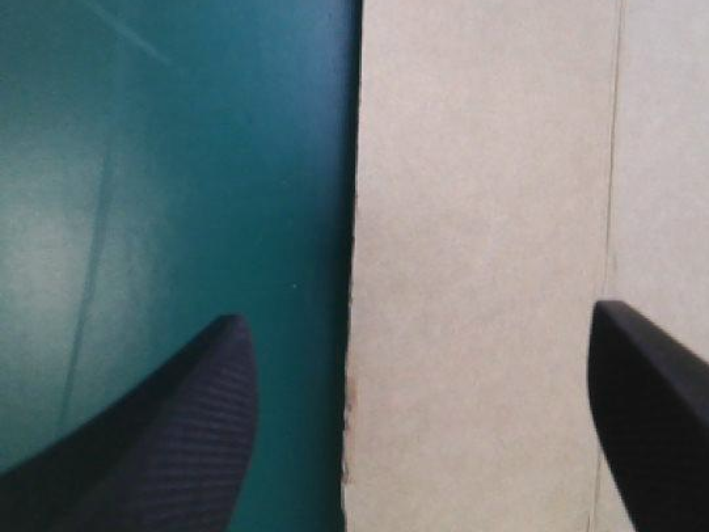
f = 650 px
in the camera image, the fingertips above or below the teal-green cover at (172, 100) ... below
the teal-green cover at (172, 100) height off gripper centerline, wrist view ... up 0.020m
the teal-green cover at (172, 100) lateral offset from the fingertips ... left 0.084m
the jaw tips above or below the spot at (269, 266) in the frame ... below
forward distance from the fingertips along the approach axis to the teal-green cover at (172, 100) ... 0.121m
